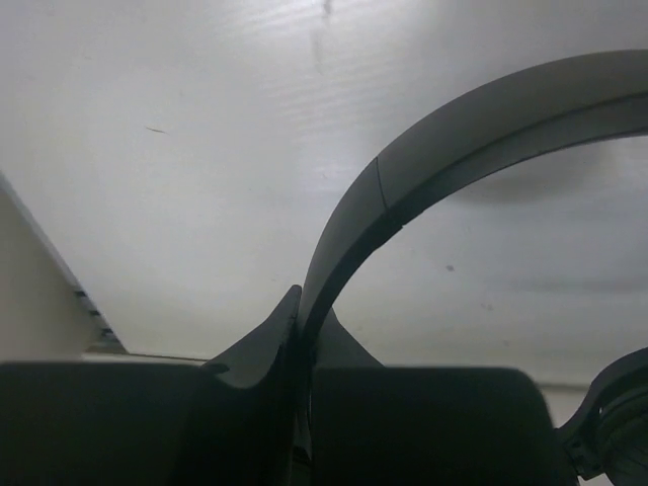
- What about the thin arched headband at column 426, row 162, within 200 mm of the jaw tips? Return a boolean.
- true
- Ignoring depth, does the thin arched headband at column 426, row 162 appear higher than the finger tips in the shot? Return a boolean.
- true
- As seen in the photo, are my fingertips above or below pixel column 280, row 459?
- above
